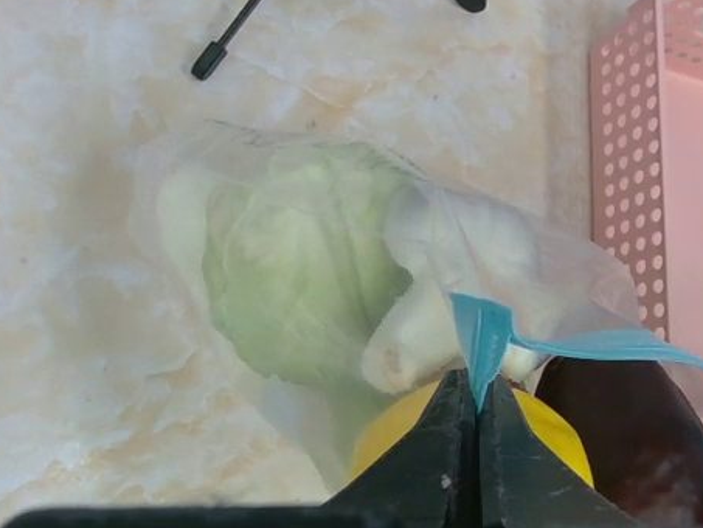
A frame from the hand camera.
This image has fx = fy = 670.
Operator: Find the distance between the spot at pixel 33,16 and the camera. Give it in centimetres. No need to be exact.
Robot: 38
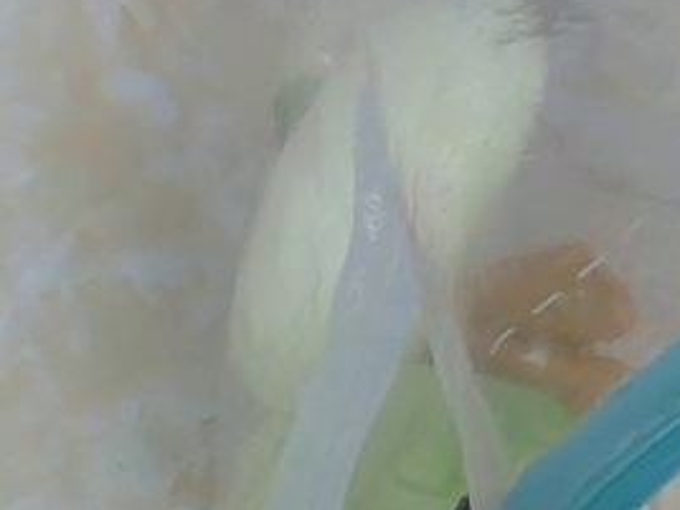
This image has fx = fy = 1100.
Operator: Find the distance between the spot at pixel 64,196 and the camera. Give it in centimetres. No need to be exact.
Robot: 37
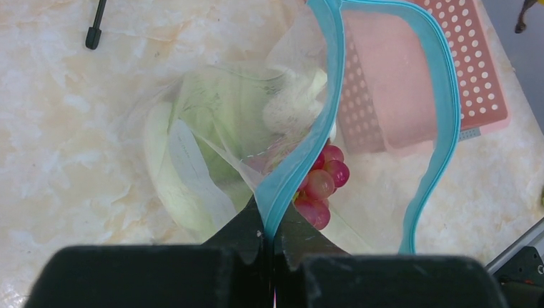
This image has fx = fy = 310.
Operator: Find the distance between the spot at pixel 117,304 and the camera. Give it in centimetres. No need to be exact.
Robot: 3
